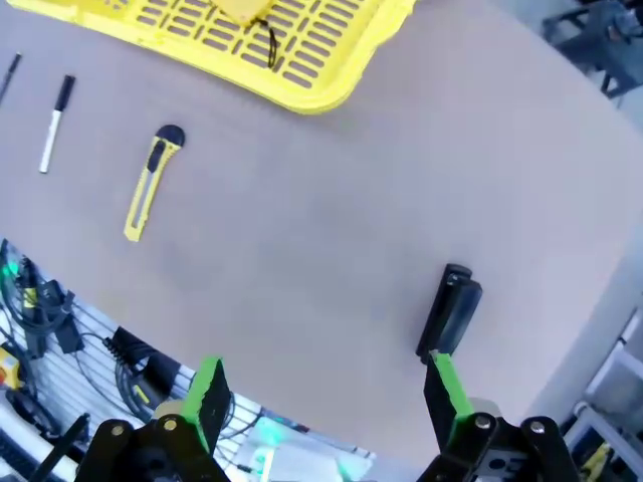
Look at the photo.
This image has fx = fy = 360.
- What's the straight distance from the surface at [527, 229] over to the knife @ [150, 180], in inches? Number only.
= 17.9
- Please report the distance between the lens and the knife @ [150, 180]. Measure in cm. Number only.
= 38.7
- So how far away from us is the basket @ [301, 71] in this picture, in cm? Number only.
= 36.2
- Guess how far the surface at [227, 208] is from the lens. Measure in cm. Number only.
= 39.8
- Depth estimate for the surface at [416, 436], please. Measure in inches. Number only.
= 17.9
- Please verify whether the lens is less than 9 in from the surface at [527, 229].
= no
